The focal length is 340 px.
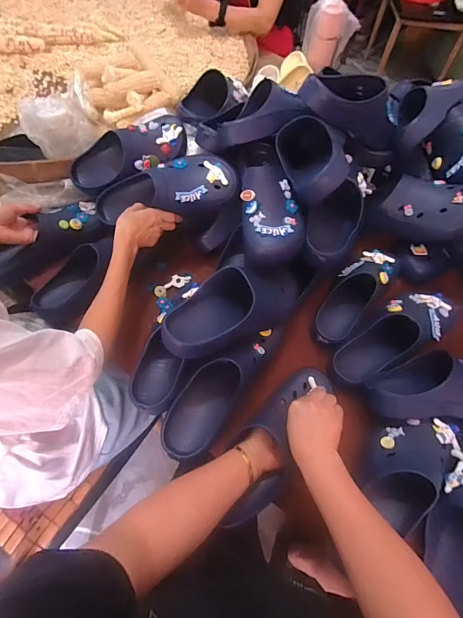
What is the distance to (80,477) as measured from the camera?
66.4cm

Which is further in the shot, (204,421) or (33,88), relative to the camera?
(33,88)

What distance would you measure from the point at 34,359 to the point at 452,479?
59.8 cm

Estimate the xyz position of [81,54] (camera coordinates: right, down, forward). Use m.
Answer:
(-0.452, -0.765, 1.012)

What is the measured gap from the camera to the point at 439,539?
497mm

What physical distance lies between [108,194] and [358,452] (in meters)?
0.685

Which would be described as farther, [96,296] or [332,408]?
[96,296]

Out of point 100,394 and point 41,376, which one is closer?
point 41,376

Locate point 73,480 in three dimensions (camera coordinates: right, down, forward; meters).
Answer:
(-0.301, 0.327, 0.642)

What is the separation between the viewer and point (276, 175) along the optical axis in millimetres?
598

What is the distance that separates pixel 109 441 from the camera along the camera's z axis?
0.690m

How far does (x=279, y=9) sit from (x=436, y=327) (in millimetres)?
1166

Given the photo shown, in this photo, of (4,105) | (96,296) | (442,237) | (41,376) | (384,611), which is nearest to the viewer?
(384,611)

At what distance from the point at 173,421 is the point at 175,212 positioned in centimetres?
38.5

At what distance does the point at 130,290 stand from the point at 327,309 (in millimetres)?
409

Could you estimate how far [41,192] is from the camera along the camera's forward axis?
2.394ft

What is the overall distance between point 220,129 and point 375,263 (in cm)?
41.5

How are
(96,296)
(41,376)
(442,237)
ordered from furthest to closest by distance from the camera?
(442,237)
(96,296)
(41,376)

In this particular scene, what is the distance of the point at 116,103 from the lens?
770 mm

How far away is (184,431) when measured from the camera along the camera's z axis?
55.8 cm

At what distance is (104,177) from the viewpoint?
740 millimetres

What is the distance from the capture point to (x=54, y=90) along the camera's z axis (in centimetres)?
97.5

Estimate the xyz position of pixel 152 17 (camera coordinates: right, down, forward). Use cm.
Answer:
(-27.6, -101.8, 117.9)
